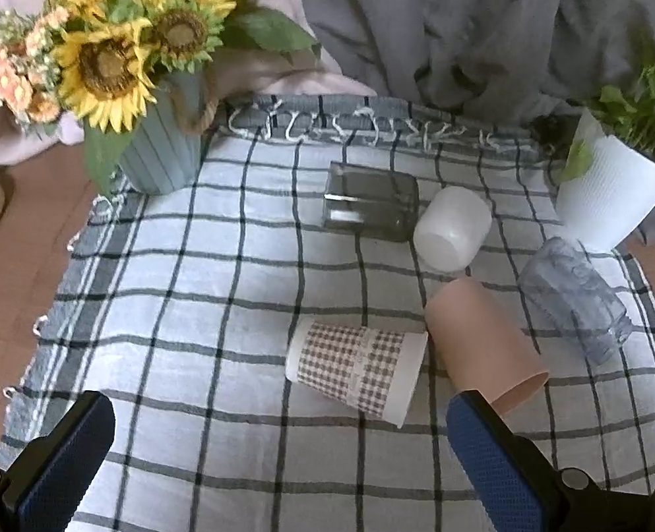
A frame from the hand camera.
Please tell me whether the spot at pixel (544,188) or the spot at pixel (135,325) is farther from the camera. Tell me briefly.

It's the spot at pixel (544,188).

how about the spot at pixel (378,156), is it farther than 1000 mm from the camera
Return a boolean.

false

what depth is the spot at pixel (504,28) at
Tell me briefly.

It's 380 mm away.

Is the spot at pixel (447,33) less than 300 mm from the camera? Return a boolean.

false

